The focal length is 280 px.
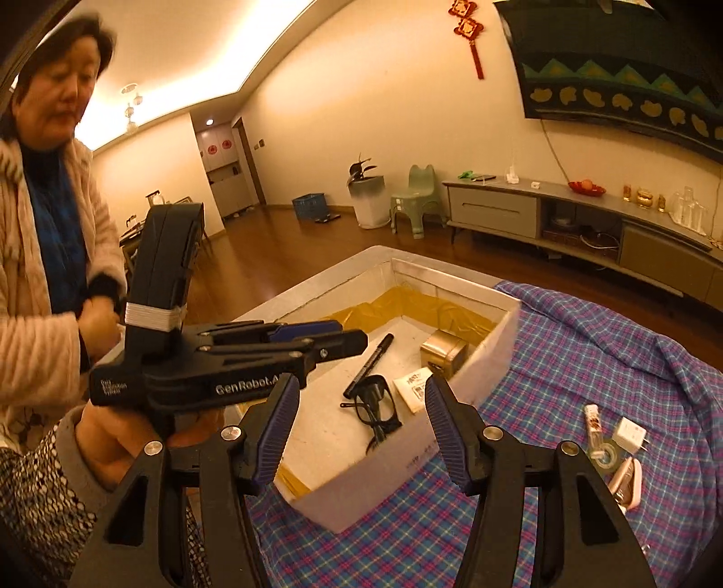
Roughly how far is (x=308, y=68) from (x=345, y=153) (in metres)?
1.19

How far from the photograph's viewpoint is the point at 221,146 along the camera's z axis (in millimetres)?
4400

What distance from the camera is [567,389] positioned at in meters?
0.28

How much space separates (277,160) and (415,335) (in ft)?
14.25

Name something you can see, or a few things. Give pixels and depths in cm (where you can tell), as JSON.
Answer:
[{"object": "white box", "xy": [479, 385], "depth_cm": 27.0}, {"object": "gold tin", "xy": [444, 352], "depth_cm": 34.5}, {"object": "tape roll", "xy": [609, 451]}, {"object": "person", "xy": [41, 226]}, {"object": "white charger", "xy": [629, 434]}, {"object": "plaid cloth", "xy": [588, 353], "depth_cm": 31.5}]

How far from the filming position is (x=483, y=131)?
1.43 meters

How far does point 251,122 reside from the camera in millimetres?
3821

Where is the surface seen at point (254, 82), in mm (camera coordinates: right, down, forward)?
(-1626, -3430, 2989)

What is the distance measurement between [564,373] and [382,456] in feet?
0.97

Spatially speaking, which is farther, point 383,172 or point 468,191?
point 383,172

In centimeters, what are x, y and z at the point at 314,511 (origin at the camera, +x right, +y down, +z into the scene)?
(-3.6, 15.8, 17.1)

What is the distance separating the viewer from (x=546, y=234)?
1239 millimetres

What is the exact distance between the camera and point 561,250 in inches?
45.66

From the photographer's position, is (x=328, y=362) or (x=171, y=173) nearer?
(x=328, y=362)

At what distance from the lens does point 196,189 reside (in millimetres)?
3556

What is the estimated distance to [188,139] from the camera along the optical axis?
10.298 feet

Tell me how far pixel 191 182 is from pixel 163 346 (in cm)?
465.7

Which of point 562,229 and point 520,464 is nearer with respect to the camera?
point 520,464
